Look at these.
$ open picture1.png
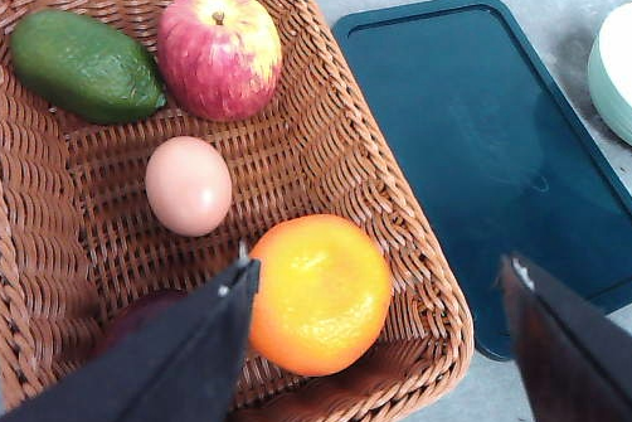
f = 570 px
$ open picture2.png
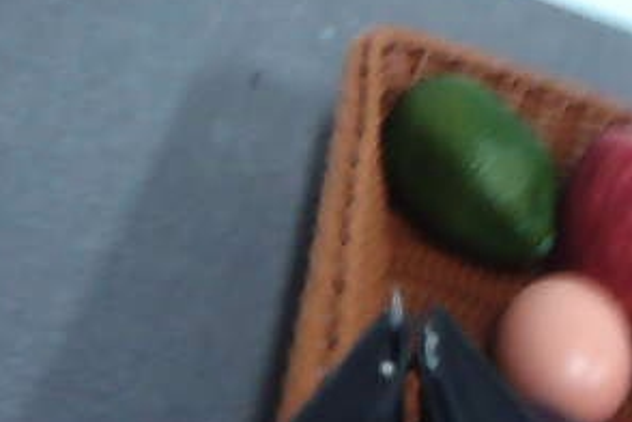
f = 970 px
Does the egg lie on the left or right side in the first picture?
Left

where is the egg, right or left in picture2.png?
Right

